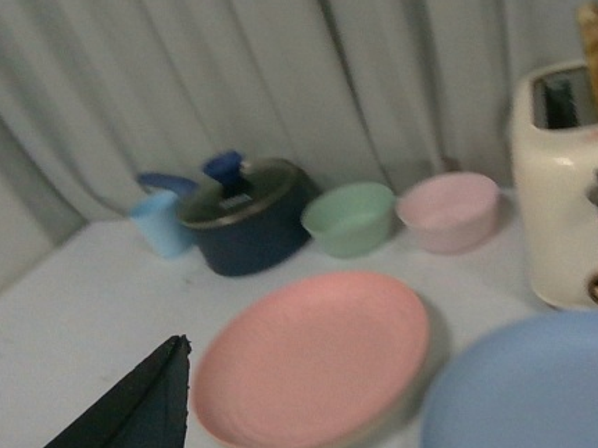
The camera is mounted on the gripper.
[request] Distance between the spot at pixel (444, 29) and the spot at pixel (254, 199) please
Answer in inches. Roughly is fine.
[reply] About 12 in apart.
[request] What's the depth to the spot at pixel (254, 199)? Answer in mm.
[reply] About 704 mm from the camera.
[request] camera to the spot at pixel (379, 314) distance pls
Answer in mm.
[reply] About 561 mm.
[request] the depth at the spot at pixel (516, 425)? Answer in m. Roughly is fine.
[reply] Roughly 0.40 m from the viewpoint.
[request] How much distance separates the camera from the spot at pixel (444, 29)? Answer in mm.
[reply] It's roughly 574 mm from the lens.
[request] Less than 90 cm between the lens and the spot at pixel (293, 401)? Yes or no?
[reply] yes
